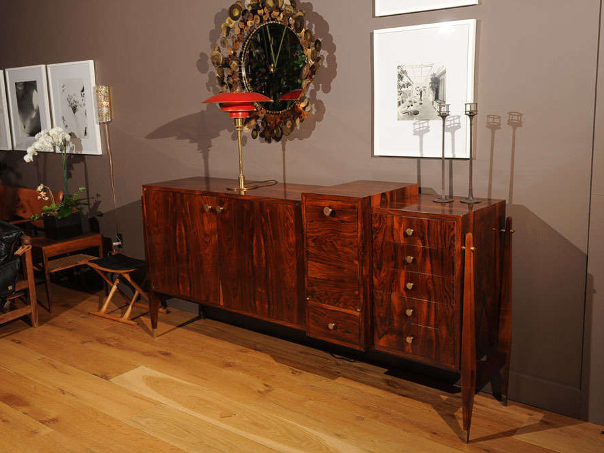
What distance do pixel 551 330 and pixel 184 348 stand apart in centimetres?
253

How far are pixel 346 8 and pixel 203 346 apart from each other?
8.53ft

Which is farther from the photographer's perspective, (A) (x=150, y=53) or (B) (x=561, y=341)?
(A) (x=150, y=53)

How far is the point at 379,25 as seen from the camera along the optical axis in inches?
141

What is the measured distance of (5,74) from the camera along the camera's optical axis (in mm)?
6488

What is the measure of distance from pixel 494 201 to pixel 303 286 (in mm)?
1237

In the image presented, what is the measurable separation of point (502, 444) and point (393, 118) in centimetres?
198

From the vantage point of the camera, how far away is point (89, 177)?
19.2 ft

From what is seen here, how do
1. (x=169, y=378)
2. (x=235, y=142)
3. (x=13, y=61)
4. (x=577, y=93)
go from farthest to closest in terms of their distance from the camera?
(x=13, y=61), (x=235, y=142), (x=169, y=378), (x=577, y=93)

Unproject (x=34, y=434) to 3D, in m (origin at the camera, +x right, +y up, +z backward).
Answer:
(-1.49, -1.15, -3.20)

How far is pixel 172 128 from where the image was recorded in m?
4.92

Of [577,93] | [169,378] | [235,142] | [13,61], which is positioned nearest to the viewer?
[577,93]

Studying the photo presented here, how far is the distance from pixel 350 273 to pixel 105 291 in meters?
3.21

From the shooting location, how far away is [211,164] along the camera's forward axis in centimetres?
470

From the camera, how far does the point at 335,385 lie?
3641 mm

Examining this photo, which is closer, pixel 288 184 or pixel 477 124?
pixel 477 124

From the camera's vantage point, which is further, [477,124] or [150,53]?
[150,53]

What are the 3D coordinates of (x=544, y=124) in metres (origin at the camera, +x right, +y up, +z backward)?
(1.31, 0.55, -3.09)

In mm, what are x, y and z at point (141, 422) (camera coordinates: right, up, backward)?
(-912, -1115, -3277)

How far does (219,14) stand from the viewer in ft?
14.3

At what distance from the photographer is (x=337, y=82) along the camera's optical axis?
3849 millimetres

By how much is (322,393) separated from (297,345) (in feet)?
2.50

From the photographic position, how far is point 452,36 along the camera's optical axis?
329 centimetres
